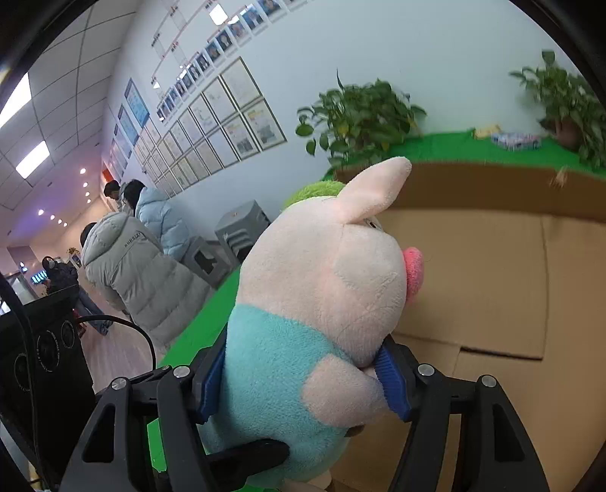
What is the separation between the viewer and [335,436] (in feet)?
0.245

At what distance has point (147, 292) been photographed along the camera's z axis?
1.154 meters

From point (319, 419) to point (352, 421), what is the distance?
15 millimetres

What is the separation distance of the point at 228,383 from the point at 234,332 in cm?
2.1

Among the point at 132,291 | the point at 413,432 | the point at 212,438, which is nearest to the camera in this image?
the point at 413,432

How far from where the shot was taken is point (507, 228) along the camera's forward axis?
264 mm

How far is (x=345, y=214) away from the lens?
100mm

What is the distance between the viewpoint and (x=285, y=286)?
9.1cm

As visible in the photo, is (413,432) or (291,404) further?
(291,404)

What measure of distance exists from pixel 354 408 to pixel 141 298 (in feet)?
4.833

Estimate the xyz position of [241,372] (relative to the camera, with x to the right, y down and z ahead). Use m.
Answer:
(-0.025, 0.042, 0.078)

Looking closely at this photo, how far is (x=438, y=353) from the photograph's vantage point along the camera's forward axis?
227 mm

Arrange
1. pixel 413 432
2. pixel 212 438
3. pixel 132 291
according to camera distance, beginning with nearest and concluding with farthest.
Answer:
pixel 413 432 → pixel 212 438 → pixel 132 291

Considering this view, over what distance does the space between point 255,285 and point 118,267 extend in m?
1.399

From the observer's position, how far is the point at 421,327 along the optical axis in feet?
0.846

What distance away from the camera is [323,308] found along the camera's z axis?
8.8cm

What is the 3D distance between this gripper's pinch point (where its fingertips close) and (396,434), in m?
0.211

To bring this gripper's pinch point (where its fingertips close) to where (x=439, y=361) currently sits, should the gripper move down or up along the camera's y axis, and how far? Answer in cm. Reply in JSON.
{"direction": "down", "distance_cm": 8.1}

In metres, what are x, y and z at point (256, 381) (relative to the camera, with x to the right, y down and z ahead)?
(-0.018, 0.044, 0.075)

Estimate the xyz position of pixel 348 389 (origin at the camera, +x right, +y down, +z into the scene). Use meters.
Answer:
(0.015, 0.048, 0.077)

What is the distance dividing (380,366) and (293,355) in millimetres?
39

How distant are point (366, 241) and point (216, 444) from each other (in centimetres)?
10.9

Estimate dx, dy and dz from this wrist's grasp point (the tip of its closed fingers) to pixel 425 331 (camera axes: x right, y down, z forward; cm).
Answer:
(14.4, 5.2, 12.3)

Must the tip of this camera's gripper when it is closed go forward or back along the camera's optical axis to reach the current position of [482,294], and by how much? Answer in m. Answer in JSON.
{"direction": "forward", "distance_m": 0.106}

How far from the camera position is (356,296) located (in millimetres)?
88

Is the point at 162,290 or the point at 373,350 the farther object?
the point at 162,290

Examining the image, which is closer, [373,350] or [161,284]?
[373,350]
